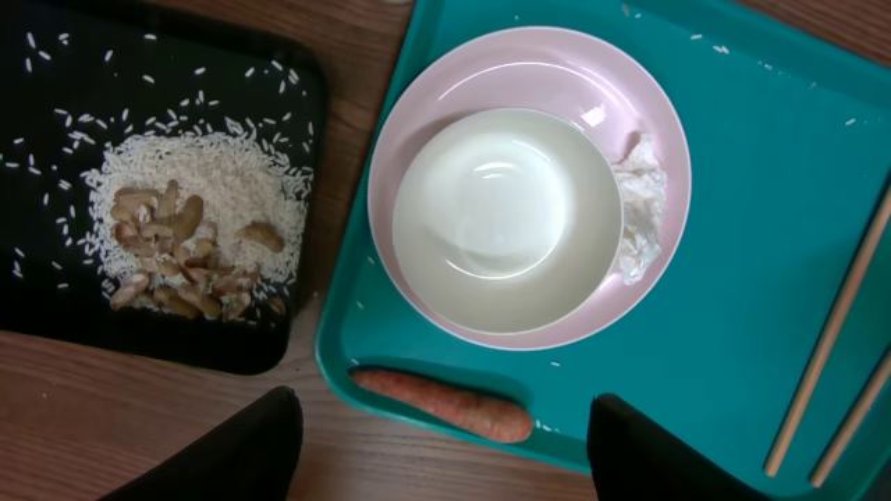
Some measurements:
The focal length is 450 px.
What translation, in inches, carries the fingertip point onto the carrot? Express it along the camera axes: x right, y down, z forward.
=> (1.0, 2.9, 7.8)
